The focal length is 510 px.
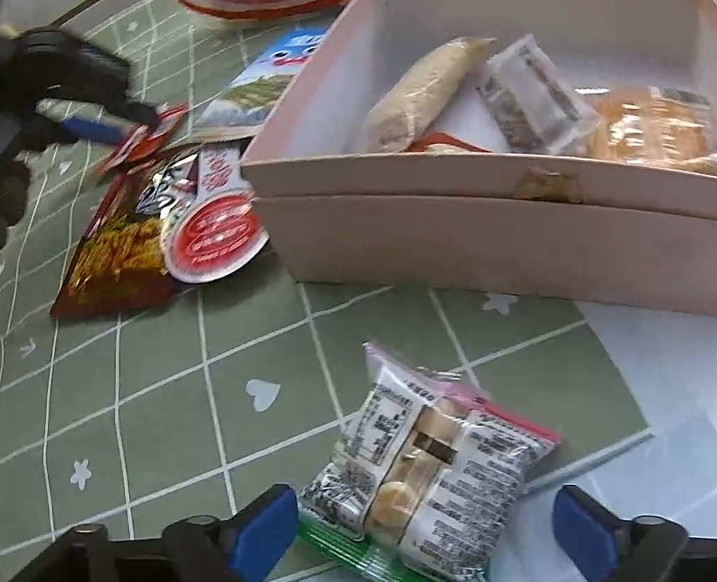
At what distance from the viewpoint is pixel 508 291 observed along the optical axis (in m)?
0.197

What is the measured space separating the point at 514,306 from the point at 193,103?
306mm

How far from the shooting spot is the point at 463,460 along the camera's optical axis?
0.145 m

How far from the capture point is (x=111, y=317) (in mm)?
257

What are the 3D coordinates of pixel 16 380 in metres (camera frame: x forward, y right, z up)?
(0.255, -0.205, -0.043)

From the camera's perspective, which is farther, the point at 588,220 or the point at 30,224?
the point at 30,224

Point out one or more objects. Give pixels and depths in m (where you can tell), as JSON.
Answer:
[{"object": "chips bag", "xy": [125, 243], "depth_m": 0.276}, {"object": "pink box", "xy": [527, 227], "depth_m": 0.167}, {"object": "red packets", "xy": [149, 137], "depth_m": 0.347}, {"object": "round red-lidded cup", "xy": [215, 232], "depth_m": 0.247}, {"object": "clear cookie packet", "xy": [427, 465]}]

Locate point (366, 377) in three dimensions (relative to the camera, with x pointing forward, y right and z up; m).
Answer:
(0.194, 0.003, -0.032)

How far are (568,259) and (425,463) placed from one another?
0.087 meters

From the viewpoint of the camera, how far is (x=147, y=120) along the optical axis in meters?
0.326

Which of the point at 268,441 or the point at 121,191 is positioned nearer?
the point at 268,441

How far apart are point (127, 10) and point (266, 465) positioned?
2.111ft

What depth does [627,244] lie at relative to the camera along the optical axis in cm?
15.6

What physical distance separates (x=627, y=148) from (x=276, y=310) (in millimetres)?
162

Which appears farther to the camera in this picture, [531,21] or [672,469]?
[531,21]

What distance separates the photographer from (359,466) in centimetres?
15.1

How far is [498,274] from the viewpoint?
190 millimetres

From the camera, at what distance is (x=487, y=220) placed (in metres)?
0.170
